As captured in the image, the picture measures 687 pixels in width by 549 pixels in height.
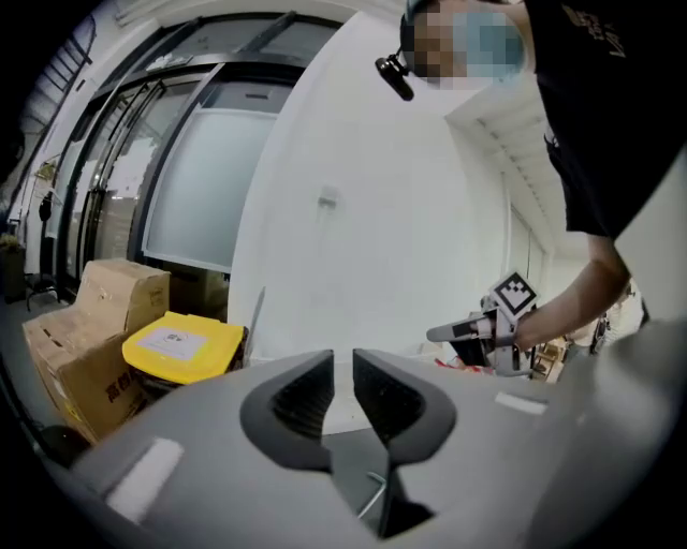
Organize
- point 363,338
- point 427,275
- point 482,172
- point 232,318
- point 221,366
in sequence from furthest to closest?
point 482,172, point 427,275, point 363,338, point 232,318, point 221,366

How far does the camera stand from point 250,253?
0.652 meters

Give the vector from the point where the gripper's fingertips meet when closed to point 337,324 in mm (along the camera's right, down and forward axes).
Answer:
(-58, 207, 705)

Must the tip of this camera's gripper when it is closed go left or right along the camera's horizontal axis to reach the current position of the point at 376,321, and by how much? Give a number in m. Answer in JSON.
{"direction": "right", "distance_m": 0.155}

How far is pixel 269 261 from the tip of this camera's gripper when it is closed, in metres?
0.685

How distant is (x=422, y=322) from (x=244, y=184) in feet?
4.938

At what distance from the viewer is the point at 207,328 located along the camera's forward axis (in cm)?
51.2

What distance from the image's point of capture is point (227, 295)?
1.510m

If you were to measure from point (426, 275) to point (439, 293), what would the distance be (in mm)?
192

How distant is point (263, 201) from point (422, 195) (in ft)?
2.993

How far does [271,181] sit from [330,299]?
630 millimetres

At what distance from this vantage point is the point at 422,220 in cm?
93.1

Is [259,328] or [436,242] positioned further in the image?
[436,242]

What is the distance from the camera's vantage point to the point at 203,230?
33.56 inches

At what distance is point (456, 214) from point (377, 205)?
2.286ft

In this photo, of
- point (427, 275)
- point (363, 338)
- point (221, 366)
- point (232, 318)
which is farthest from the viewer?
point (427, 275)

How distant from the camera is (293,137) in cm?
64.6

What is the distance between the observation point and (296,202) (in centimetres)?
69.7

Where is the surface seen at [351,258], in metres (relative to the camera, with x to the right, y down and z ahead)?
(0.022, -0.076, 0.807)

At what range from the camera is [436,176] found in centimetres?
95.0

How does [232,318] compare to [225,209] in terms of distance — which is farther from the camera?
[225,209]

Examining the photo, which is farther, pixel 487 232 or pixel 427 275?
pixel 487 232

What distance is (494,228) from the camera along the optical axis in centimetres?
126.8

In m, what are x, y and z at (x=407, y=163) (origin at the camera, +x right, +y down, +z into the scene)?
(0.375, -0.694, 0.864)

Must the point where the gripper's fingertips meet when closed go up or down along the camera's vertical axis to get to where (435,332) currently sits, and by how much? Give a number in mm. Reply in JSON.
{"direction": "down", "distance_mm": 46}

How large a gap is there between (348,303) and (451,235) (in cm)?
88.3

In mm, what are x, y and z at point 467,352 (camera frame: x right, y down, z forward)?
(202, 132, 220)
